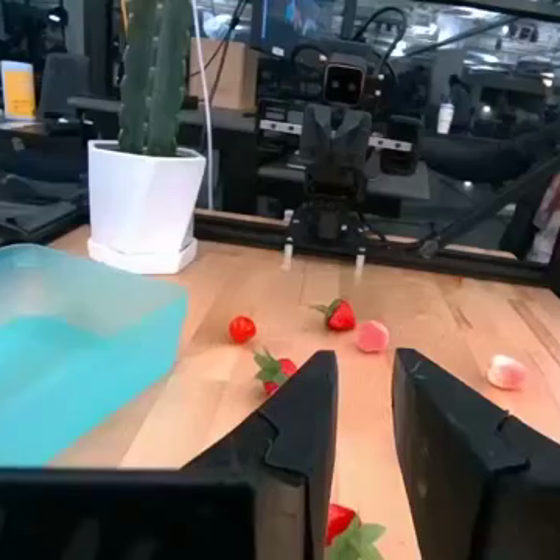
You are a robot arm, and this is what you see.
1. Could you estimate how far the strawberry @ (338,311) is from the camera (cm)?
53.4
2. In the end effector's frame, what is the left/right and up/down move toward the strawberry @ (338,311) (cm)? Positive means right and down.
0.7, 15.3
